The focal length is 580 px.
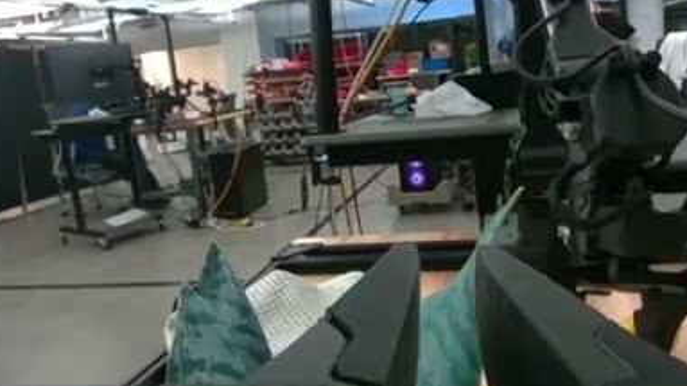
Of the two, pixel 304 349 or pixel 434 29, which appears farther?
pixel 434 29

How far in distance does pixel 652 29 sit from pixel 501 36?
384.5 cm

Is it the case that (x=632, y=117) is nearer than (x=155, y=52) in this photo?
Yes

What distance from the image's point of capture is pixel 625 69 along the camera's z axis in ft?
1.225

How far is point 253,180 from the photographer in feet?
13.055

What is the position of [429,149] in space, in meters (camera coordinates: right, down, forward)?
(0.159, -0.079, 1.050)

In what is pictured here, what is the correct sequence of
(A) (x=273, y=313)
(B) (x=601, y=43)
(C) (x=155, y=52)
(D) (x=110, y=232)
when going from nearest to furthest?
(B) (x=601, y=43), (A) (x=273, y=313), (D) (x=110, y=232), (C) (x=155, y=52)

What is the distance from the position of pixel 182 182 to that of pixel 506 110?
3210 millimetres

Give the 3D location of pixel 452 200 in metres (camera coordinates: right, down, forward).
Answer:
(0.693, 0.043, 3.607)

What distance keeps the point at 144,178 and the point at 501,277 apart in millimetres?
4191

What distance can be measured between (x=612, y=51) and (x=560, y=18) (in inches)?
4.13

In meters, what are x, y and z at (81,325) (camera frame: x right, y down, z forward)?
(-1.149, 0.583, 2.696)

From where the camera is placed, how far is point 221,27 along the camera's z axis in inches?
196.74

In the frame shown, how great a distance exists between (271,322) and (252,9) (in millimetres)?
4724

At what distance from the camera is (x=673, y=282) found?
0.398m

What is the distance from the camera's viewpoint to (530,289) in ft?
0.267

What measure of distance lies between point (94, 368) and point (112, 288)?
0.858m

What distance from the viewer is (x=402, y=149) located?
3.512 feet

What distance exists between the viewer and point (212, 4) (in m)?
4.914

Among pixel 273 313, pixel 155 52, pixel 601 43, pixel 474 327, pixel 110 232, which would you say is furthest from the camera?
pixel 155 52

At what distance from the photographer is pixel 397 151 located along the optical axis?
1075mm

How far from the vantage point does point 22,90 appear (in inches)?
178.43

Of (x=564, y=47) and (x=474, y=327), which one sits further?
(x=564, y=47)
